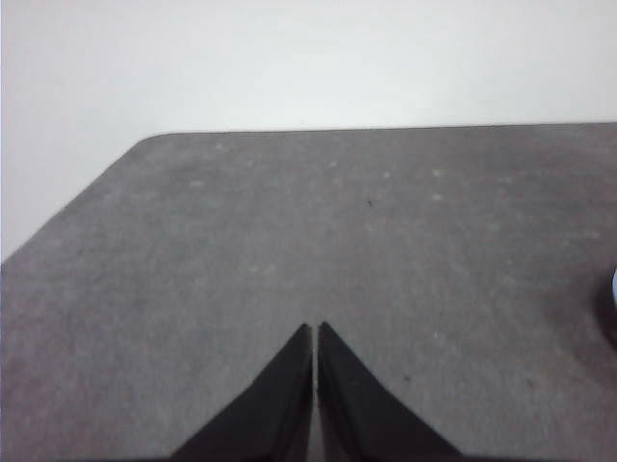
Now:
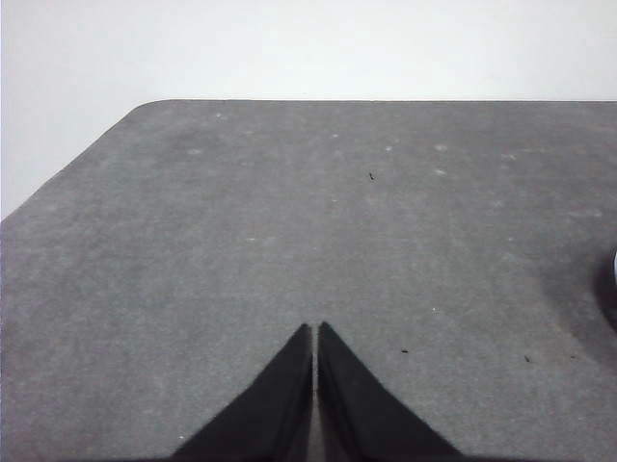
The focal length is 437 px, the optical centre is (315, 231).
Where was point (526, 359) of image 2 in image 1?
[529, 383]
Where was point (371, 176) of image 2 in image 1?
[370, 203]
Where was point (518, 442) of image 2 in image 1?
out of view
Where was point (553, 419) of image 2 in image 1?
[558, 443]
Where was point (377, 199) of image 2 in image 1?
[376, 226]
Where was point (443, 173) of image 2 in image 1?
[441, 198]
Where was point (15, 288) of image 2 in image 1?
[21, 324]
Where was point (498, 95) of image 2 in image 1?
[493, 120]
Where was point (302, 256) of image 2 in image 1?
[303, 284]
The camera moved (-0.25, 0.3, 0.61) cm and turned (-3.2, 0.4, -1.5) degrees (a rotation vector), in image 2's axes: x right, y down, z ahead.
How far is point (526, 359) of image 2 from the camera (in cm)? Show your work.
In image 1: (529, 383)
Lens distortion: small
Without the rotation = (529, 383) rotated by (3.2, -0.4, 1.5) degrees = (518, 361)
Shift in x = 518 - 526 = -8 px, too small to triangulate
Depth by eye ≈ 26.4 cm
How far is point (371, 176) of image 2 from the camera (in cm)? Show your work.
In image 1: (370, 203)
Lens distortion: small
Without the rotation = (370, 203) rotated by (3.2, -0.4, 1.5) degrees = (368, 180)
Shift in y = 180 - 176 = 4 px, too small to triangulate
Depth by eye ≈ 47.1 cm
